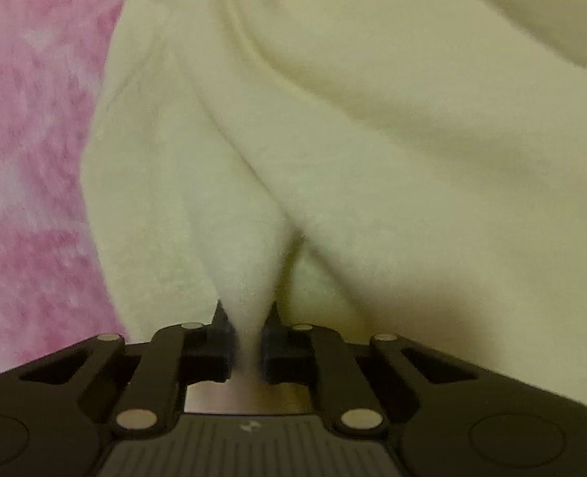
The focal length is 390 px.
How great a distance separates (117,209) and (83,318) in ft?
0.21

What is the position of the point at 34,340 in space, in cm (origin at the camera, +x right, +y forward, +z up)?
(-13.6, 16.7, -5.7)

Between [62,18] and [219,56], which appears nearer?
[219,56]

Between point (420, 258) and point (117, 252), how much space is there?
129 millimetres

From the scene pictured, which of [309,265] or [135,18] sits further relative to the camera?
[135,18]

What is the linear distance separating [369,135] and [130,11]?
17.1 cm

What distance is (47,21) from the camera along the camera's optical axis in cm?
21.3

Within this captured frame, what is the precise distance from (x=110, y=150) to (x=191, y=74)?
2.17 inches

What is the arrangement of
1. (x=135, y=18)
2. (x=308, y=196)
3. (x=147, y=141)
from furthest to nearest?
(x=135, y=18) → (x=147, y=141) → (x=308, y=196)

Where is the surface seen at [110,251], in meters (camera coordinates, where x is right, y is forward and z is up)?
(-0.083, 0.162, -0.007)

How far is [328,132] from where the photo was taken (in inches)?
6.21

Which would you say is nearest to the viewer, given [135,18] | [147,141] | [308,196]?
[308,196]

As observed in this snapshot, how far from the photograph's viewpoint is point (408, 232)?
5.70 inches

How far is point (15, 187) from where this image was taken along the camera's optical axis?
0.18 metres

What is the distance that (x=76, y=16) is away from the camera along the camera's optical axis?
22.0 centimetres

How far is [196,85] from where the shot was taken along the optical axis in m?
0.17

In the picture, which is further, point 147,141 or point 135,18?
point 135,18

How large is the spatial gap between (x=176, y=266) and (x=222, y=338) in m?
0.06

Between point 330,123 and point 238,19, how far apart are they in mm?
77

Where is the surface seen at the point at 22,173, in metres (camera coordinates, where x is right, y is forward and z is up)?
(-0.161, 0.187, 0.038)

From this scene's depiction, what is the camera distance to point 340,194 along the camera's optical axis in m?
0.15

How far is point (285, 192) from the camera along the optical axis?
0.15m

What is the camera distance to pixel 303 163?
151 mm
